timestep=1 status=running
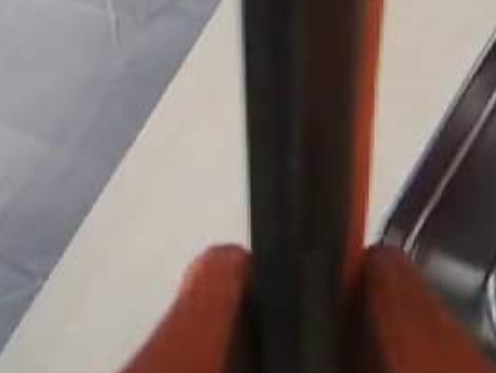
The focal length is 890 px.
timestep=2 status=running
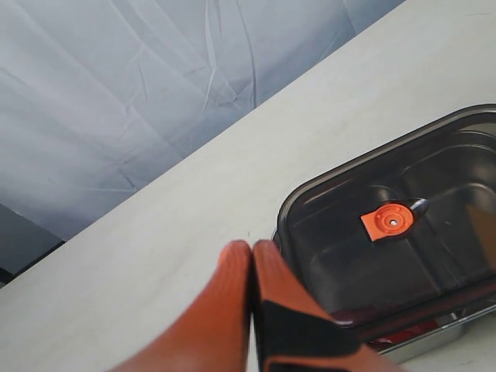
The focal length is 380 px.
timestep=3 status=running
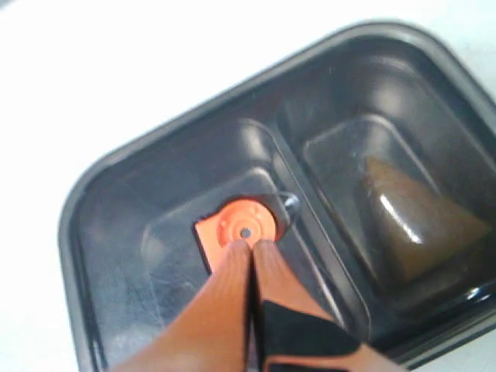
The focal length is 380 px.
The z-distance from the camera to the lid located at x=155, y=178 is 23.0 cm.
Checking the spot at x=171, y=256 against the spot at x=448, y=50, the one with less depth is the spot at x=448, y=50.
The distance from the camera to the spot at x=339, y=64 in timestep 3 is 22.8 cm.
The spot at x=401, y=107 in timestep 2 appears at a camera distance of 48.2 cm.
